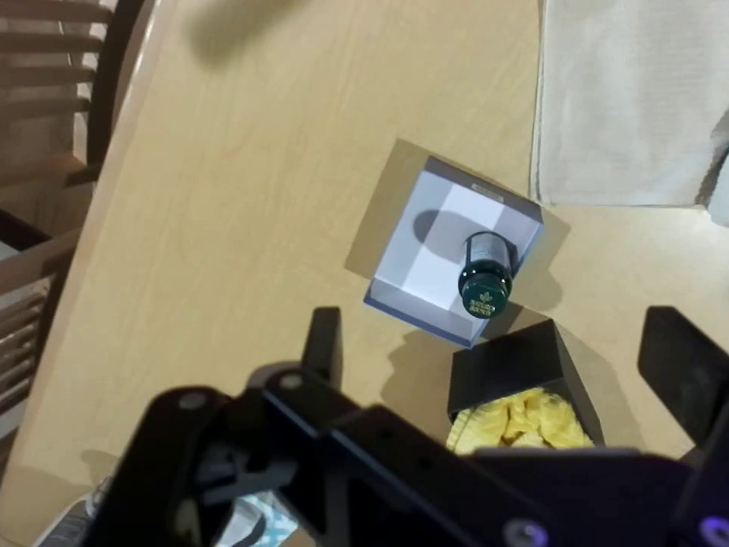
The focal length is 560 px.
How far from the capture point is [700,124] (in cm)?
48.1

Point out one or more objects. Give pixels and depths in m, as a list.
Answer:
- yellow towel [547,418]: 0.532 m
- box [508,364]: 0.571 m

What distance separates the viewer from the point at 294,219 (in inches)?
24.22

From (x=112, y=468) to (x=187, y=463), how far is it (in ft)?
2.91

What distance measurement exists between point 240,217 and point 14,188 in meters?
0.37

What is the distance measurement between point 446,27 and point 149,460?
0.49 metres

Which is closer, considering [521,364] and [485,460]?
[485,460]

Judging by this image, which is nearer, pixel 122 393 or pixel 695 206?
pixel 695 206

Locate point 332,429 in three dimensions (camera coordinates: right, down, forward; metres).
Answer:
(-0.005, 0.026, 0.093)

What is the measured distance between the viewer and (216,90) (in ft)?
1.87

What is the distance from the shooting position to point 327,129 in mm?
564

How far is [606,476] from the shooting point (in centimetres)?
8.9

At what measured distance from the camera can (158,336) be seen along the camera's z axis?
73.0 centimetres

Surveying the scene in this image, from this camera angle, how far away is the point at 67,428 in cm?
84.6

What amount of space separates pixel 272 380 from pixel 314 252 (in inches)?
20.28

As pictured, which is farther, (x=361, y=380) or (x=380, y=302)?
(x=361, y=380)

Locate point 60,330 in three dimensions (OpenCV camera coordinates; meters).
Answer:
(-0.404, 0.075, 0.763)

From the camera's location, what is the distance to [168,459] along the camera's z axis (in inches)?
3.67
